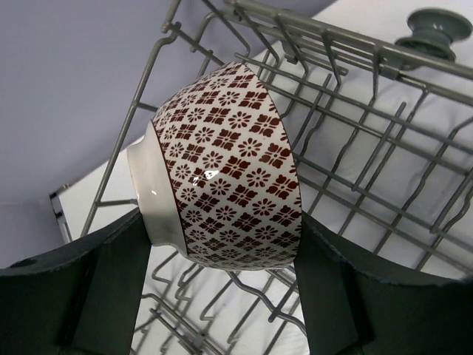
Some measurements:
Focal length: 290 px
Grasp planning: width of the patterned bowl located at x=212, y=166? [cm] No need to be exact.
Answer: roughly 7 cm
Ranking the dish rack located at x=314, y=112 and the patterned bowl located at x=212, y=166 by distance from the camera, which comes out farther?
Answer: the dish rack
